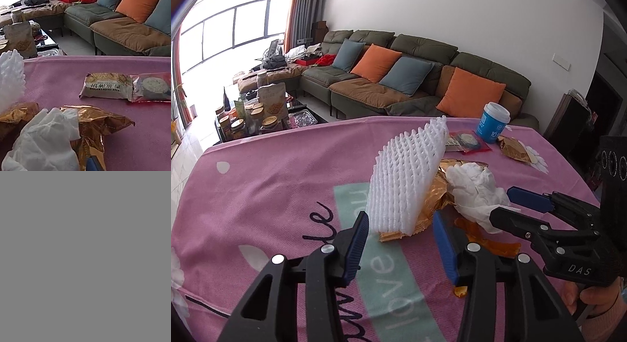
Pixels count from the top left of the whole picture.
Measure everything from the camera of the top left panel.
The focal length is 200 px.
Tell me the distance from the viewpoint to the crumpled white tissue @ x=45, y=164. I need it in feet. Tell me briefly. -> Depth: 0.4ft.
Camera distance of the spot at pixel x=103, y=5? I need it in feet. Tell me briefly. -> 6.7ft, roughly.
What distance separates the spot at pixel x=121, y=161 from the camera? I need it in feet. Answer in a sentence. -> I'd estimate 0.5ft.
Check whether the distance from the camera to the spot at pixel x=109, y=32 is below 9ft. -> yes
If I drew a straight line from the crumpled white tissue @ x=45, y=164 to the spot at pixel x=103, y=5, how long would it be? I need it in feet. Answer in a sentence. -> That's roughly 7.1ft.
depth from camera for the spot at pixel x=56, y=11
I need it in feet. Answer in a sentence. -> Its depth is about 7.3ft.
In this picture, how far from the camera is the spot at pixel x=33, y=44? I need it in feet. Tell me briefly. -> Estimated at 3.5ft.
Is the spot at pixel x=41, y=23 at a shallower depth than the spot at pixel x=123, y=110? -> no
